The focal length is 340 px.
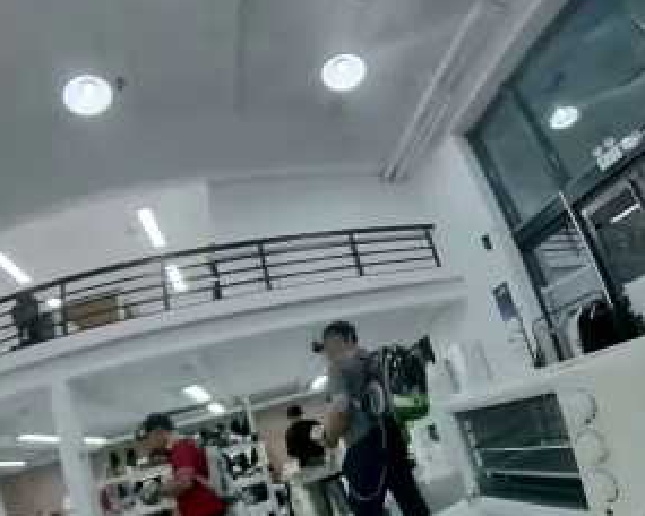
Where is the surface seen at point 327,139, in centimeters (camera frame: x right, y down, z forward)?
(3.6, -175.2, 528.1)

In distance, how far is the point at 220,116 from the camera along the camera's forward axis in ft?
15.242

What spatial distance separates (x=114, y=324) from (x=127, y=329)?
18.5 cm

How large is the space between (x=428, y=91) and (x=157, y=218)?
3.840m

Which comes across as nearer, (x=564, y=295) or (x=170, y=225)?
(x=564, y=295)

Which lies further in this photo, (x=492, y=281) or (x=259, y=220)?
(x=259, y=220)

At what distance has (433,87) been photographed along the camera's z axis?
13.972 feet

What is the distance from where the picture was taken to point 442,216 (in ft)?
16.165

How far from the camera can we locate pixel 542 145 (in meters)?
3.490

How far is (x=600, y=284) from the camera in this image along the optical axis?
270.6cm

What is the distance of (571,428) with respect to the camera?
1.158 feet

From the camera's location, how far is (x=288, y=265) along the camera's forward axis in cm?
457.8

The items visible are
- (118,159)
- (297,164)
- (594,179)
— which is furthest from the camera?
(297,164)

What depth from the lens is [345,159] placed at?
220.97 inches

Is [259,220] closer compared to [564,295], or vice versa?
[564,295]

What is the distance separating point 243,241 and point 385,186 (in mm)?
2363

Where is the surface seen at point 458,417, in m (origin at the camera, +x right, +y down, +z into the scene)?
(0.294, 0.340, 0.650)

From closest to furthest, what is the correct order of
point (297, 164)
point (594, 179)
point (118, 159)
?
point (594, 179) → point (118, 159) → point (297, 164)

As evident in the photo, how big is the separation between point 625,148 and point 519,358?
254.1 centimetres

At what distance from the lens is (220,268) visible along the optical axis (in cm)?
444.6

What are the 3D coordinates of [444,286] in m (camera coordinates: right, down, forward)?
(1.669, 0.337, 4.577)

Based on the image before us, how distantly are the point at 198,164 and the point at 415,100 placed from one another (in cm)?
302.9

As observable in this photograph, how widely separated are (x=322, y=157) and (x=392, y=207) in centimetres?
130.0
